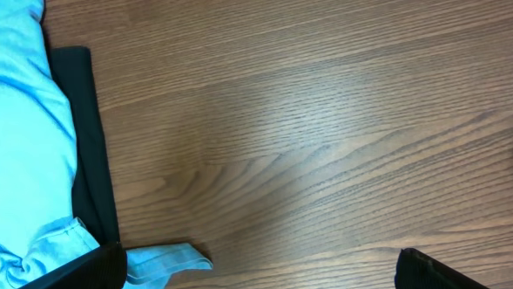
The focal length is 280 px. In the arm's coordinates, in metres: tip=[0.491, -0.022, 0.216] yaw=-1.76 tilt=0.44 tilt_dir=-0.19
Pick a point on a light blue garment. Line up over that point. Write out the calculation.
Light blue garment: at (37, 238)
Going straight down, the gripper lands at: (261, 185)
Error right in the picture ≈ -0.234 m
Error up in the picture ≈ -0.057 m
Picture right, in the arm's axes = (cos(yaw), sin(yaw)) = (cos(-1.76), sin(-1.76)) = (-0.188, -0.982)
Picture up, in the arm's axes = (-sin(yaw), cos(yaw)) = (0.982, -0.188)
Move = error right × picture right + error up × picture up = -0.234 × (-0.188, -0.982) + (-0.057) × (0.982, -0.188) = (-0.012, 0.241) m
Target = tip + move = (0.491, -0.022) + (-0.012, 0.241) = (0.479, 0.219) m
Length of the move = √((-0.012)² + 0.241²) = 0.241 m
Lined up before the move (within 0.02 m)? 0.241 ≥ 0.02, so no
